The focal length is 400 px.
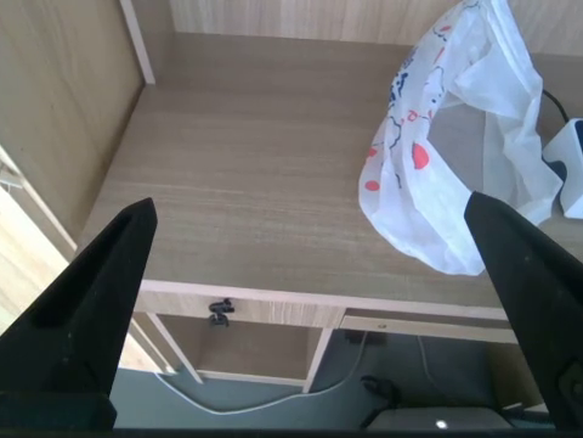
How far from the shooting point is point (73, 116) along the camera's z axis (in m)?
0.44

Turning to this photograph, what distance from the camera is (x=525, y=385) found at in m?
0.93

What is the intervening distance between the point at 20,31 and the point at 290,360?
0.82m

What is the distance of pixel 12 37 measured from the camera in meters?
0.34

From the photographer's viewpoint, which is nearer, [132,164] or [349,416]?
[132,164]

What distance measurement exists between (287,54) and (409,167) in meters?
0.34

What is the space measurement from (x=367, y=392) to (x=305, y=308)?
659 millimetres

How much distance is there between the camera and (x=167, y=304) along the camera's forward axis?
496 millimetres

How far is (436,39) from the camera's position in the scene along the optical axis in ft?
1.61

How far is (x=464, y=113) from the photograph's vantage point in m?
0.58

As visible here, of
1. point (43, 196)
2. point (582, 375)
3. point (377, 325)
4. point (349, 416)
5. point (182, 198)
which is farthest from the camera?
point (349, 416)

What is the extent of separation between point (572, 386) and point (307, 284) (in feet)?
1.13

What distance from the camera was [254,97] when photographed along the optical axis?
0.59 metres

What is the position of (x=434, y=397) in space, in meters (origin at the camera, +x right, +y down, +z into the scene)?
(0.358, 0.450, 1.030)

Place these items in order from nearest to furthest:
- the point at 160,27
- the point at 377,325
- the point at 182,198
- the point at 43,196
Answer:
the point at 43,196 < the point at 182,198 < the point at 377,325 < the point at 160,27

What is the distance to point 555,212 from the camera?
19.87 inches

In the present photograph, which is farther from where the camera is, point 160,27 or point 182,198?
point 160,27

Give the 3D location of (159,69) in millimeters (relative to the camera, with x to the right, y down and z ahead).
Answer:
(-202, -226, 609)

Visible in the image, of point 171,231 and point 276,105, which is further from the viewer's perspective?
point 276,105

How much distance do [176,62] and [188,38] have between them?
2.74 inches

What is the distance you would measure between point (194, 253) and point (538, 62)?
0.64 m

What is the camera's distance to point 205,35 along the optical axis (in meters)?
0.68

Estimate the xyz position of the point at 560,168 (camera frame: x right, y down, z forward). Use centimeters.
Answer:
(32.6, -6.1, 50.9)
